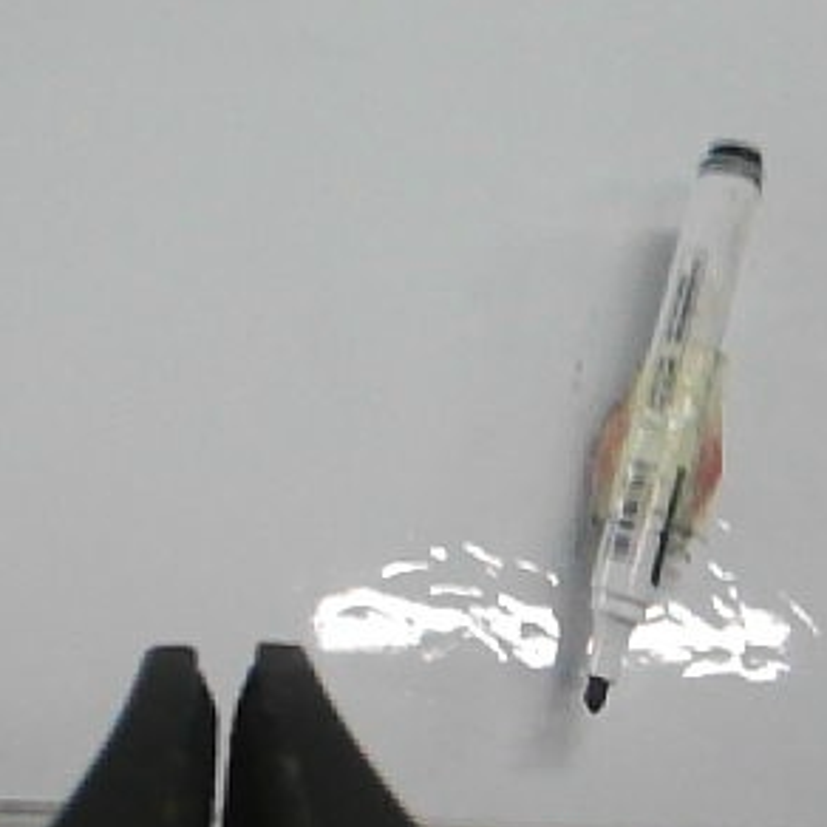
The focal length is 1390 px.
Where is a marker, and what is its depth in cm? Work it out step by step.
Location: (655, 491)
Edge pixels: (633, 629), (713, 149)
Span in pixels = sqrt((713 - 633)^2 + (629 - 149)^2) = 487 px
Real span ≈ 11.8 cm
Distance = focal length * real span / span in pixels = 1390 * 11.8 / 487 = 33.7 cm
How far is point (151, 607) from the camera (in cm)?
33.9
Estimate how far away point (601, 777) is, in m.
0.33
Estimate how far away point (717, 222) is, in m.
0.34
